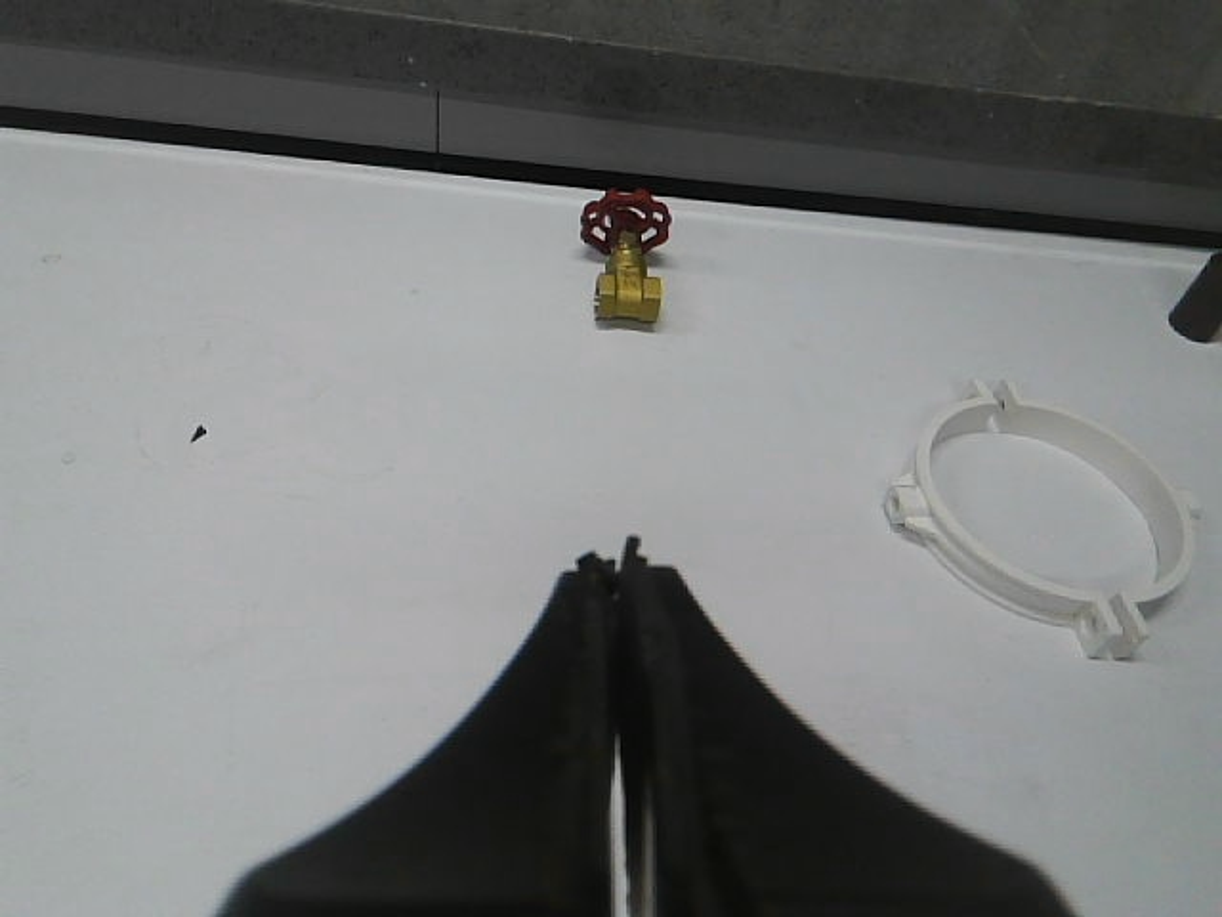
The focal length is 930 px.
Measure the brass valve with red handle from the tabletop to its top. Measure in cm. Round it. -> Its top is 4 cm up.
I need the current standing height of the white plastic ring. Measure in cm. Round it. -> I'd say 2 cm.
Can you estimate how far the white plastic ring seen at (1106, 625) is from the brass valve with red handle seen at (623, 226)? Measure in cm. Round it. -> That's roughly 31 cm.
